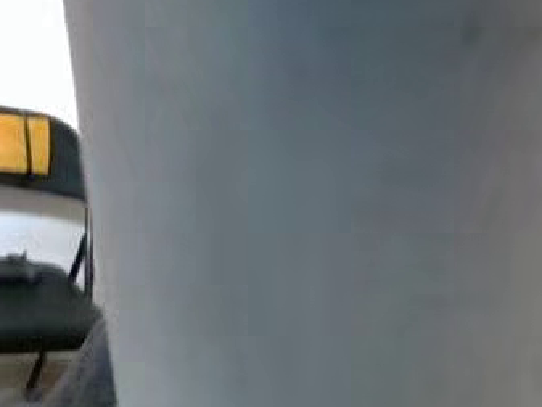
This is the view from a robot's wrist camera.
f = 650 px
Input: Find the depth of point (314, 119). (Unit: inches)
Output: Approximately 1.8 in.
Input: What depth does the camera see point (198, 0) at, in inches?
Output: Roughly 1.8 in.
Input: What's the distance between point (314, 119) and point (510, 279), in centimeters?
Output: About 2.1 cm.
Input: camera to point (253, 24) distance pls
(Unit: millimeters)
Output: Point (253, 24) sits about 44 mm away.
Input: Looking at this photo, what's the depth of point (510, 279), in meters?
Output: Roughly 0.052 m.
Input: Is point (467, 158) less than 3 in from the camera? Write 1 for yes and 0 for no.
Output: 1
